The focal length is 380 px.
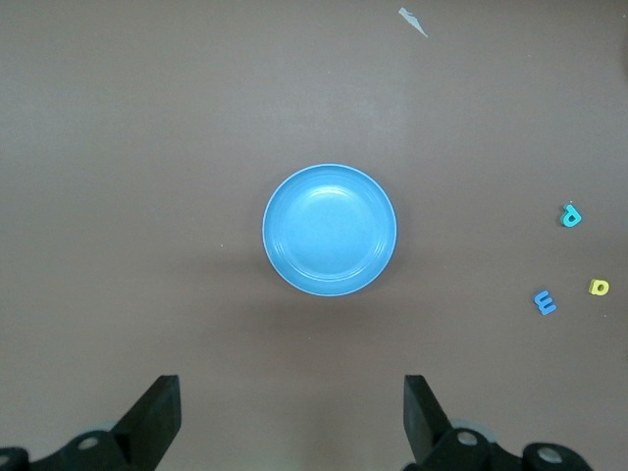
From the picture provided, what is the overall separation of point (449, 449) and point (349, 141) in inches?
19.80

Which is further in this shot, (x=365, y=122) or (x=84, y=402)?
(x=84, y=402)

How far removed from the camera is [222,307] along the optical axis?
60.5 centimetres

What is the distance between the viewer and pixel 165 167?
1.871 feet

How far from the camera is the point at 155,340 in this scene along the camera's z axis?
2.020 ft

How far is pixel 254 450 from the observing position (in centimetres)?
64.7

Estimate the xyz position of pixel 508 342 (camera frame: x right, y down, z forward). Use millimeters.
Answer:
(310, 167, 610)

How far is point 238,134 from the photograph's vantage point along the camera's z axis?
22.09 inches

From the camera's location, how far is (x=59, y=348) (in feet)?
2.032

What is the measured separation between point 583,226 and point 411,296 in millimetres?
283

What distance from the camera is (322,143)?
562mm

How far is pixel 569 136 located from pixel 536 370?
0.371 metres

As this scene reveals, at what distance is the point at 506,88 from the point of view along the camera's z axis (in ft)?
1.793

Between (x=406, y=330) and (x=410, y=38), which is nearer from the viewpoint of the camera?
(x=410, y=38)

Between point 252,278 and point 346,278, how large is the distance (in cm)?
14.7

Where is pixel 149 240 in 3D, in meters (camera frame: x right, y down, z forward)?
(-0.260, 0.002, 0.589)

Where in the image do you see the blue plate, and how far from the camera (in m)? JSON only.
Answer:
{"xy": [330, 230], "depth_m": 0.577}
